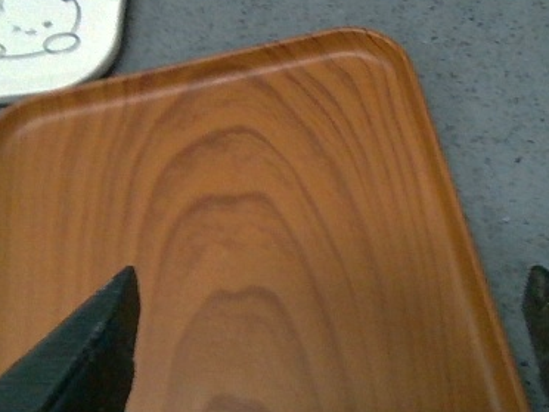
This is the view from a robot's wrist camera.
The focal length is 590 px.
For the TCP to aim directly at the orange tray at pixel 322,349, the required in-plane correction is 1.1 cm right and 11.2 cm down.
The forward distance from the fingertips along the approach axis to the orange tray at pixel 322,349 is 8.3 cm.
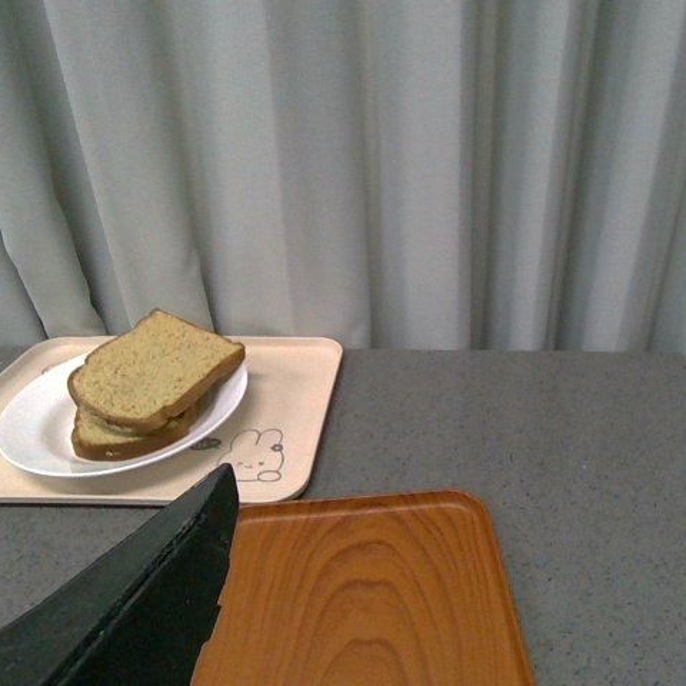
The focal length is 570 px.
For the TCP to aim directly at the orange tray at pixel 373,589, the required in-plane correction is 3.7 cm left and 28.1 cm down.
The forward distance from the fingertips along the approach axis to the orange tray at pixel 373,589 is 18.9 cm.
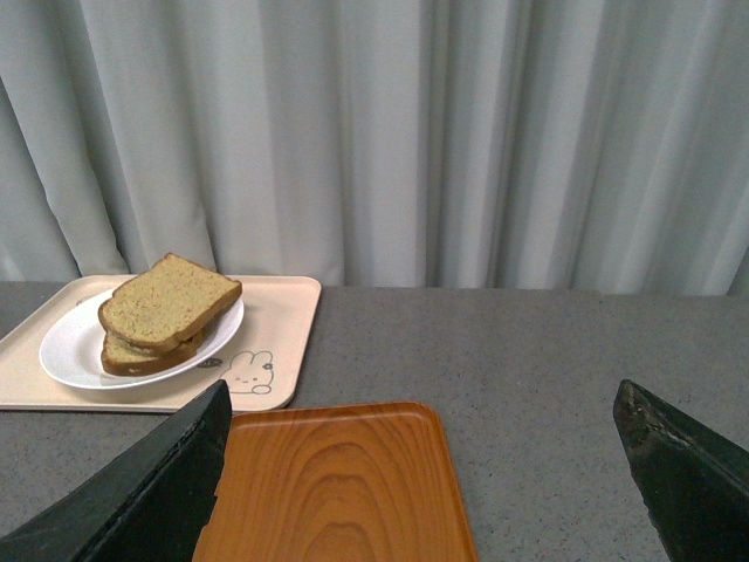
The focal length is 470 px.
For the TCP to aim directly at the orange tray at pixel 342,482, the required in-plane correction is 3.7 cm left and 28.2 cm down.
The forward distance from the fingertips along the approach axis to the orange tray at pixel 342,482 is 19.0 cm.
